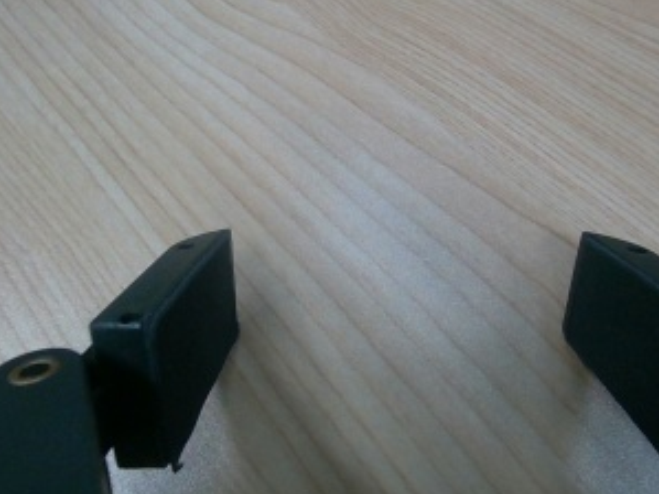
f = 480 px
Question: Please compute the straight-line distance between the point at [448, 199] and the point at [490, 475]. Use centimeters. Digits only.
Answer: 6.3

Question: Please compute the straight-line distance between the point at [508, 43] and the point at [36, 100]. Use centimeters. Digits only.
Answer: 14.2

Question: Please compute the straight-line distance between the point at [155, 31] and the point at [404, 362]. Use centimeters. Digits only.
Answer: 12.8

Question: Along the camera's optical axis, how much farther is the point at [508, 43] than the point at [448, 199]? Use centimeters. Digits only.
Answer: 2.5

Question: I want to know how far the point at [490, 475] is from the camera. Use centimeters. Digits only.
Answer: 9.1

Question: please estimate depth for the point at [258, 448]
Use centimeters. Digits only.
Answer: 9.6

